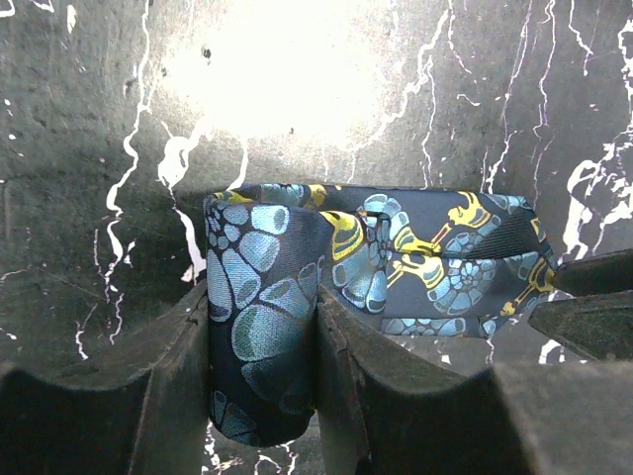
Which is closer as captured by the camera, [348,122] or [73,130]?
[73,130]

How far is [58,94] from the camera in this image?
0.496ft

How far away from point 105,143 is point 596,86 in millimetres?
244

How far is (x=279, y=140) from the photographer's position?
185 millimetres

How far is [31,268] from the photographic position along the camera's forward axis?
16.0 cm

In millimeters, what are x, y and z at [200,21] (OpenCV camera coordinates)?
(-46, -85, 164)

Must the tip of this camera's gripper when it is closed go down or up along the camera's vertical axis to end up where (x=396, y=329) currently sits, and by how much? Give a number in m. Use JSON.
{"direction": "down", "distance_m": 0.019}

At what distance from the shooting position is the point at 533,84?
22.4 centimetres

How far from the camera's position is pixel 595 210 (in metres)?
0.258

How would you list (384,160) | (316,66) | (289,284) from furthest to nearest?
(384,160)
(316,66)
(289,284)

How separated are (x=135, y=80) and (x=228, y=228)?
9.1 cm

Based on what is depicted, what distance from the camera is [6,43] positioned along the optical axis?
0.465 feet

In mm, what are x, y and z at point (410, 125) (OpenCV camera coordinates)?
(43, -52, 206)

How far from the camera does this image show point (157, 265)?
0.178m

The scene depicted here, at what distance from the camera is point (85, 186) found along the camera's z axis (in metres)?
0.161

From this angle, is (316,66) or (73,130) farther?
(316,66)

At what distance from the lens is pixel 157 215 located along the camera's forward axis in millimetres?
174

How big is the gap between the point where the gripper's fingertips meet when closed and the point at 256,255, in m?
0.042

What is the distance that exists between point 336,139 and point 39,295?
144 mm

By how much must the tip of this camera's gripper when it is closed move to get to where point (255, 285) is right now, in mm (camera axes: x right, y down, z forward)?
(4, -7, -38)

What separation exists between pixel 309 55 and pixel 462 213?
93 millimetres

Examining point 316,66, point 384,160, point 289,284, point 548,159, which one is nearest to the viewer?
point 289,284

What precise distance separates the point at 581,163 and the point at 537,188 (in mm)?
30

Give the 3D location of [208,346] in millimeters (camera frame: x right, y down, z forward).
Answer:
(-31, 31, 117)

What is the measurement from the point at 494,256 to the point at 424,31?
0.343 feet

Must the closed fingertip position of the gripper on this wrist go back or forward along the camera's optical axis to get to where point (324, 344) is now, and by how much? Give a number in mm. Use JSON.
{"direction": "back", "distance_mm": 43}
